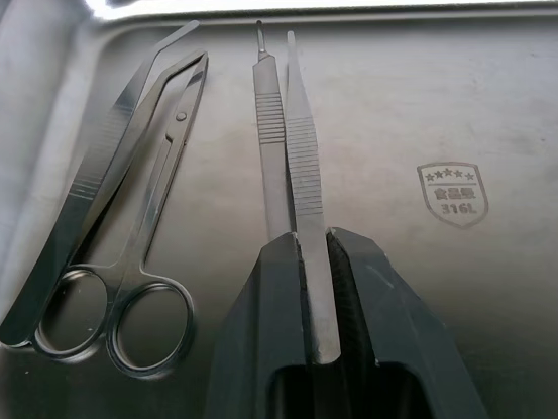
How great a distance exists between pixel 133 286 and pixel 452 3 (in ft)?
0.513

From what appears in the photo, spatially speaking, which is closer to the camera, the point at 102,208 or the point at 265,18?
the point at 102,208

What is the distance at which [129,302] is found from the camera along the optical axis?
4.02 inches

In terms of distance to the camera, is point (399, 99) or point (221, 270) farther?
point (399, 99)

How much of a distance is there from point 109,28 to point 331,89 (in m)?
0.088

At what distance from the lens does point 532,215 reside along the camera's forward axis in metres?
0.111

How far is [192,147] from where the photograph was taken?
12.4cm

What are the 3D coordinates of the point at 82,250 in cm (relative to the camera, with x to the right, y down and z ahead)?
(-5.4, 1.1, 10.9)

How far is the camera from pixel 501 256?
10.7cm

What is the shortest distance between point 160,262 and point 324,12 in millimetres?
113

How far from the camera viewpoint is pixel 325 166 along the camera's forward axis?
0.120m

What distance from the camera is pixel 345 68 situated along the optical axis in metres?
0.140

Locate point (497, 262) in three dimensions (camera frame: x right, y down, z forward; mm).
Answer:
(58, 14, 106)

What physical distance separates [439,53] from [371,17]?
0.098 ft

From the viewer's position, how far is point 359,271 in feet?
0.246

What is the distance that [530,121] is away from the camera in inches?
5.10

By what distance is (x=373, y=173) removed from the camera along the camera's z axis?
0.389ft

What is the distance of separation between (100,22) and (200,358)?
0.130 meters

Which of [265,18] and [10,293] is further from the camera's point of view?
[265,18]

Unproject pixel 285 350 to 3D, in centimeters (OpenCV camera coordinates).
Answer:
(0.1, 2.1, 6.1)

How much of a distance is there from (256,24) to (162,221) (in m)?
0.087
